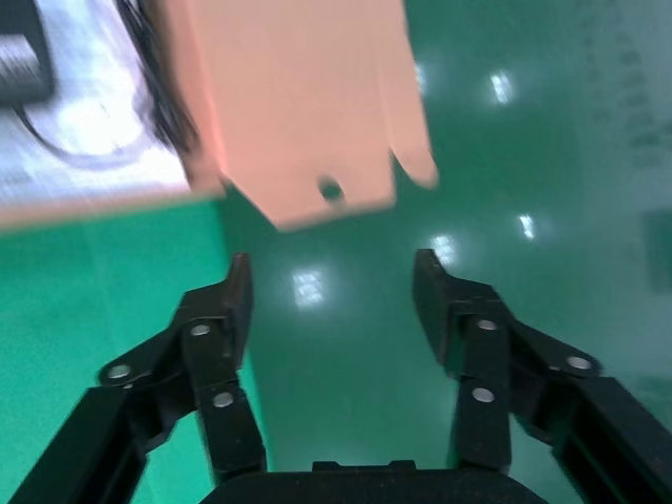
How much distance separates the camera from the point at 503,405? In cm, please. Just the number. 9.1
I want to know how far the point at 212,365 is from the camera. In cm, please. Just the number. 10.0
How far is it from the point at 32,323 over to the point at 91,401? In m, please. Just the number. 0.261
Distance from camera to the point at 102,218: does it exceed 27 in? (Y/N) N
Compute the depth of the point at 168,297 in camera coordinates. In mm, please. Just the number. 352
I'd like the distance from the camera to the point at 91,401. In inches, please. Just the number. 3.5
